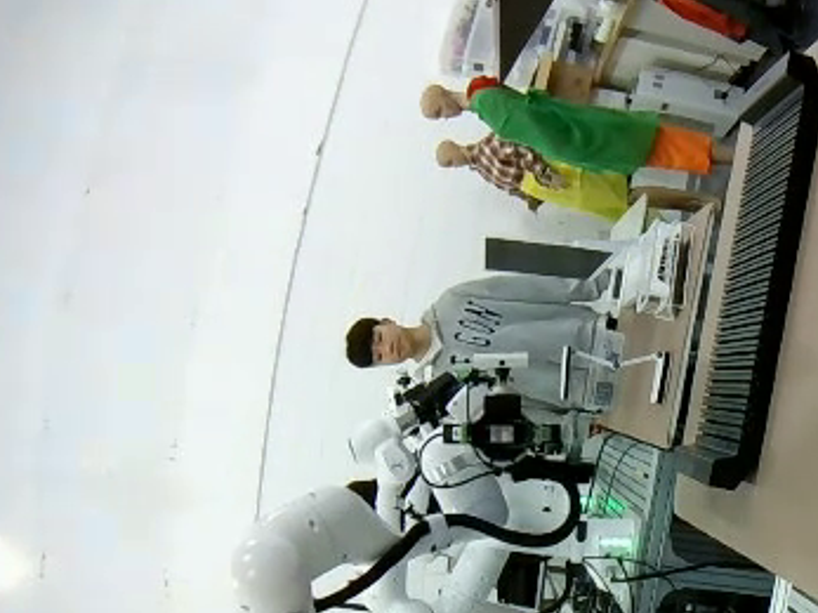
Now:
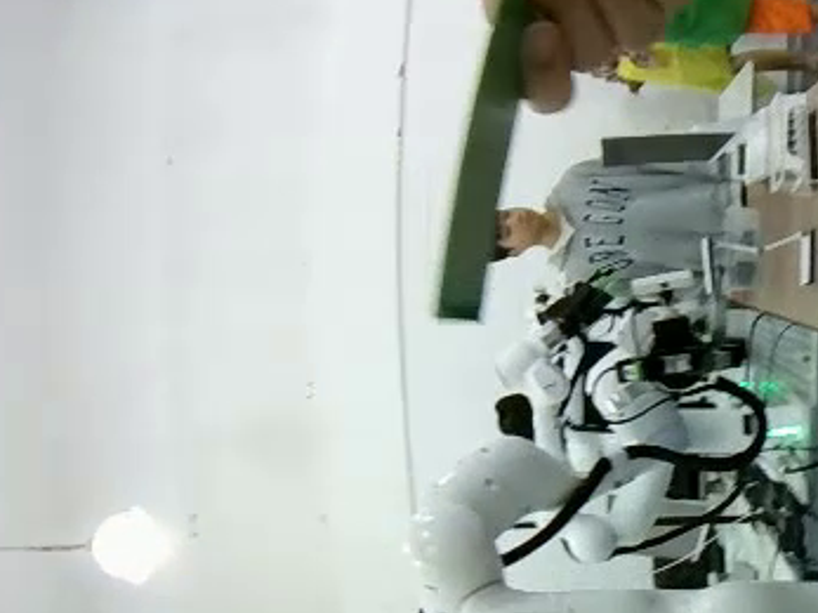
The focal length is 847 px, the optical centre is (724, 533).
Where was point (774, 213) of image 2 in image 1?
[636, 335]
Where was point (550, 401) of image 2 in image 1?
[395, 481]
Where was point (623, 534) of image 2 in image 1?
out of view
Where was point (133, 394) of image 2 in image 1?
[5, 416]
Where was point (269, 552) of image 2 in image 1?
[108, 605]
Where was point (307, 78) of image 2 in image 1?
[231, 137]
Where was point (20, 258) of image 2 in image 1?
out of view
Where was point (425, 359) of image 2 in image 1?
[287, 442]
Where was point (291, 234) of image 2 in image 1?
[184, 288]
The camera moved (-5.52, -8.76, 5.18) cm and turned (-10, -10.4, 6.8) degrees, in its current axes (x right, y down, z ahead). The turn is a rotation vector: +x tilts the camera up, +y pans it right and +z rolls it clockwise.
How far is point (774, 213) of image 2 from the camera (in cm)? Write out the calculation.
In image 1: (636, 335)
Lens distortion: too large to triangulate
Depth by eye ≈ 221.0 cm
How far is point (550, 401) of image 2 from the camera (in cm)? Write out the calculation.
In image 1: (395, 481)
Lens distortion: too large to triangulate
Depth by eye ≈ 200.5 cm
